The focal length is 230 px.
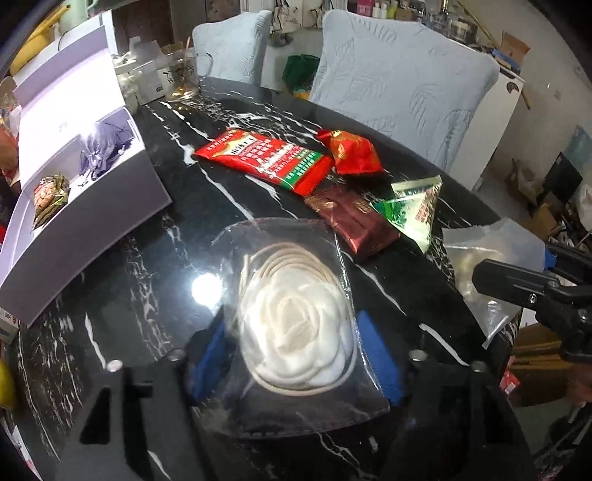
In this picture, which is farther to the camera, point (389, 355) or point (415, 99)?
point (415, 99)

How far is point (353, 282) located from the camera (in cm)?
13.6

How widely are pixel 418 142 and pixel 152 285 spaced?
0.51 m

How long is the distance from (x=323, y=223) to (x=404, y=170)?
126mm

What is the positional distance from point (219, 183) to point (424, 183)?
0.17 meters

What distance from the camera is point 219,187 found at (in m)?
0.18

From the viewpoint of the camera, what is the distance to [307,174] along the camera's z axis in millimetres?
179

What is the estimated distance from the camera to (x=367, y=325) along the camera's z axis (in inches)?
3.79

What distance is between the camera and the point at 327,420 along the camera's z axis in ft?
0.29

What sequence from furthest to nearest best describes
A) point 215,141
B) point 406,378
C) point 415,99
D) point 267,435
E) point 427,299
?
1. point 415,99
2. point 215,141
3. point 427,299
4. point 267,435
5. point 406,378

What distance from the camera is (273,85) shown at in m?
1.75

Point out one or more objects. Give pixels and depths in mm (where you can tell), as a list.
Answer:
- long red packet [262,159]: 187 mm
- white flower-shaped pastry [292,266]: 116 mm
- open lilac-white box [92,207]
- black marble table [122,281]: 131 mm
- green triangular packet [414,211]: 146 mm
- glass mug [181,77]

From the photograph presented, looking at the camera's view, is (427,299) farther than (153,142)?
No

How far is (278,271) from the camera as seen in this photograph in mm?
114

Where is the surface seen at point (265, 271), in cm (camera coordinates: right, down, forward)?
(-1.5, 1.1, 11.4)

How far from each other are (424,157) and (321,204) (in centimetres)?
38.6

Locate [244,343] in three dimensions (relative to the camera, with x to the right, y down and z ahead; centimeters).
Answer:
(-2.3, 4.3, 9.6)

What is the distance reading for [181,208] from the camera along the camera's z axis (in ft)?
0.56
